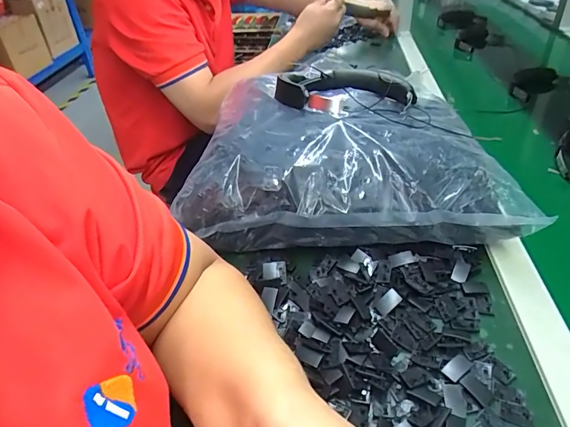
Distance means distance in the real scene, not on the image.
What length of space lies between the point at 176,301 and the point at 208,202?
152 millimetres

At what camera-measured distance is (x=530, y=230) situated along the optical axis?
427 mm

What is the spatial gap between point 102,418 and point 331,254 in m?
0.311

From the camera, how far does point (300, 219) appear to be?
1.451 ft

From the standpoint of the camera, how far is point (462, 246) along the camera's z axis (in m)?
0.457

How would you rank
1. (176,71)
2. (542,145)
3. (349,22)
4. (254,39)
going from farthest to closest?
(254,39) → (349,22) → (176,71) → (542,145)

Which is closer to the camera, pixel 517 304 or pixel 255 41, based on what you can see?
pixel 517 304

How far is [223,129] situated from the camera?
505 mm

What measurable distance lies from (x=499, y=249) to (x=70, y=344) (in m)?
0.428

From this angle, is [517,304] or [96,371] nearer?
[96,371]

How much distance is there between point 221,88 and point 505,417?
0.665 meters

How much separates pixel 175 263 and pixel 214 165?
179 mm

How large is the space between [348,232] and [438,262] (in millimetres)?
102

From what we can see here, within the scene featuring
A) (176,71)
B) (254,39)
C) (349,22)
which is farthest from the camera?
(254,39)

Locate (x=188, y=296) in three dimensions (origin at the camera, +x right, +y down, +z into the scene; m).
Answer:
(-0.072, 0.062, 0.316)

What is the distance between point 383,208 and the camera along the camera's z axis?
43.2cm

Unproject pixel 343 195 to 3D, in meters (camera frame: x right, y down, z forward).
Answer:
(0.062, -0.019, 0.435)

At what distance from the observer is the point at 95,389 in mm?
199

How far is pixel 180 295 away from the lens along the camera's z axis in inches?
12.50

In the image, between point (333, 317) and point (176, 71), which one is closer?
point (333, 317)

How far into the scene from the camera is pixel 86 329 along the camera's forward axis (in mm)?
201

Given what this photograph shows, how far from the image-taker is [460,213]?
0.421 metres

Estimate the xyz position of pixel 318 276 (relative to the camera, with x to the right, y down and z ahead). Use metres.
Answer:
(0.037, 0.068, 0.450)
